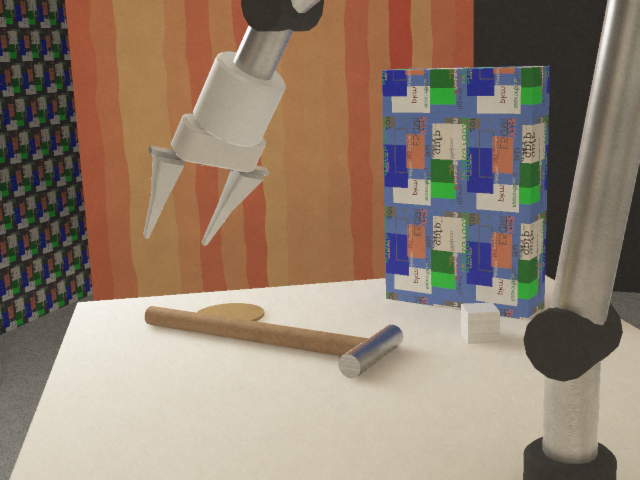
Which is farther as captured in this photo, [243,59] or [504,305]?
[504,305]

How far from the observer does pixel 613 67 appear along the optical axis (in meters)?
0.550

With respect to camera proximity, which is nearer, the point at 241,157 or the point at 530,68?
the point at 241,157

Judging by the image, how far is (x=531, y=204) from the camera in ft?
3.405

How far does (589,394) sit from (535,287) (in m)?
0.472

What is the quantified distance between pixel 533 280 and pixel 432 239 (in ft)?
0.464

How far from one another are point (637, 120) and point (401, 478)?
33.3cm

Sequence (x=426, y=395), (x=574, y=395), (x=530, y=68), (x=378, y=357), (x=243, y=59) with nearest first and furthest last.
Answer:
(x=574, y=395)
(x=243, y=59)
(x=426, y=395)
(x=378, y=357)
(x=530, y=68)

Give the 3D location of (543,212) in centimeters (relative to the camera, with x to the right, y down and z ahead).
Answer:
(28.5, -3.5, 107.7)

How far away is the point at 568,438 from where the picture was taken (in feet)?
2.043

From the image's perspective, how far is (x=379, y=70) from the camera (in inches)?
60.03

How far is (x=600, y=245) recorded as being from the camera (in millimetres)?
582

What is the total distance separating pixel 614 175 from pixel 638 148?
24 millimetres

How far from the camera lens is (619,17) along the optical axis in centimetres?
54.1

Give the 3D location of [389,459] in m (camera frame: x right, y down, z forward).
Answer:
(0.059, 0.186, 0.717)

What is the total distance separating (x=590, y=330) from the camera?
1.945 feet

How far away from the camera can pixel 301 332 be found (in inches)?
38.51

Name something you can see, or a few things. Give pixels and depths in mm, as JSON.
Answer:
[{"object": "cube", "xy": [480, 323], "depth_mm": 986}]
